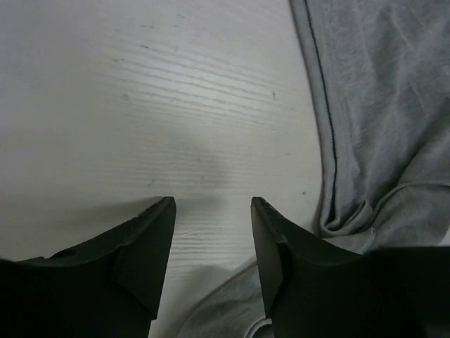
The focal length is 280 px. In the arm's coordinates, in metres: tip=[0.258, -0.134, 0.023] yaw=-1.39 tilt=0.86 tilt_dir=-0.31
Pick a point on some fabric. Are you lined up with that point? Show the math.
Fabric: pixel (377, 54)
Where the gripper would land if lowered vertically: (200, 198)
Error right in the image ≈ 0.147 m
Error up in the image ≈ 0.097 m
Image right, in the arm's axes = (cos(yaw), sin(yaw)) = (cos(-1.39), sin(-1.39)) = (0.180, -0.984)
Image up, in the arm's axes = (-sin(yaw), cos(yaw)) = (0.984, 0.180)
Move = error right · image right + error up · image up = 0.147 · (0.180, -0.984) + 0.097 · (0.984, 0.180) = (0.122, -0.127) m
New position = tip + move = (0.258, -0.134) + (0.122, -0.127) = (0.380, -0.261) m
Distance to move = √(0.122² + (-0.127)²) = 0.176 m
Lined up (within 0.02 m)? 0.176 ≥ 0.02, so no
